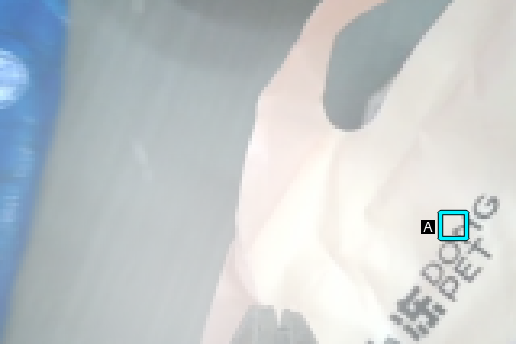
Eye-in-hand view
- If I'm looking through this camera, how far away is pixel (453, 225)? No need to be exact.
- Looks like 16 centimeters.
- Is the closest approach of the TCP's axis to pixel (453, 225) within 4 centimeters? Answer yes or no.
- no
